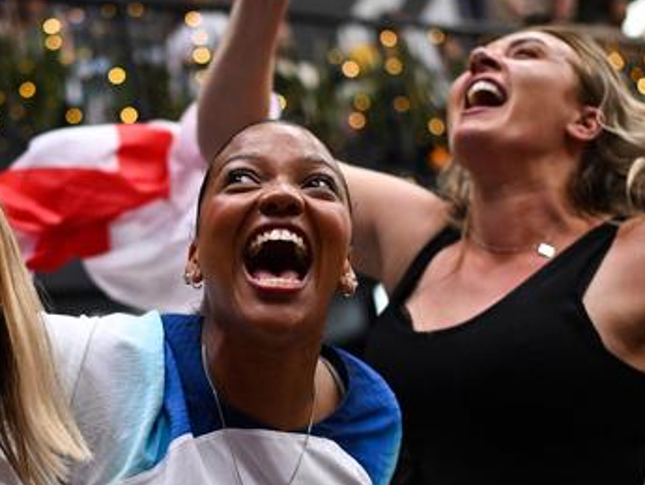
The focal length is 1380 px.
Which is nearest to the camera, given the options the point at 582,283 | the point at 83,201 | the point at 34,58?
the point at 582,283

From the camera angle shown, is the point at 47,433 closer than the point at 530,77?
Yes

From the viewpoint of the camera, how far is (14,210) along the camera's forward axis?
13.6 feet

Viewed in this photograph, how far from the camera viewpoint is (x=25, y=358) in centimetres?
200

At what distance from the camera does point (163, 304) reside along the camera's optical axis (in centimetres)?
381

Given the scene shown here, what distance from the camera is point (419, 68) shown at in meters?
8.04

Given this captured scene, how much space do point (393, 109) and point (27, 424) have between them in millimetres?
6074

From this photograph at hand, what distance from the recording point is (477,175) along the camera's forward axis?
276 cm

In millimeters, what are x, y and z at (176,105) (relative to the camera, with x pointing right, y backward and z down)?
(-752, -7123, -704)

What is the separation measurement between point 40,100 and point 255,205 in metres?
4.90

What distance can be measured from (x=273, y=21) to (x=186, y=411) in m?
0.93

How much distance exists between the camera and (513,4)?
4.00 ft

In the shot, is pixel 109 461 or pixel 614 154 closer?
pixel 109 461

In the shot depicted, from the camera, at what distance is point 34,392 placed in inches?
77.4

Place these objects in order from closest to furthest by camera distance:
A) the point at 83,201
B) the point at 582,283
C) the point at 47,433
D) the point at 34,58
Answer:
the point at 47,433, the point at 582,283, the point at 83,201, the point at 34,58

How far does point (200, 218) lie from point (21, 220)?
2117mm

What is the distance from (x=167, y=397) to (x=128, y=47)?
5.11 m

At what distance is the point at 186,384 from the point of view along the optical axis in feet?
6.85

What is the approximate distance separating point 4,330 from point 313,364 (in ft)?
1.56

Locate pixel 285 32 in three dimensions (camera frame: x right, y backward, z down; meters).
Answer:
(-0.20, -7.45, -1.12)

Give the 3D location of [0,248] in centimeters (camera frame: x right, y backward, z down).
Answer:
(-49, -207, 1)

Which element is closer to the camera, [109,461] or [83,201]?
[109,461]

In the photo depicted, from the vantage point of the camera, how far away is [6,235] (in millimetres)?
2099
